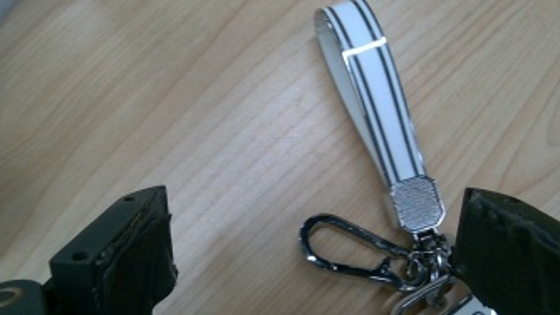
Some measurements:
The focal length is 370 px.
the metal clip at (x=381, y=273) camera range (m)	0.12
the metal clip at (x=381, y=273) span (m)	0.04
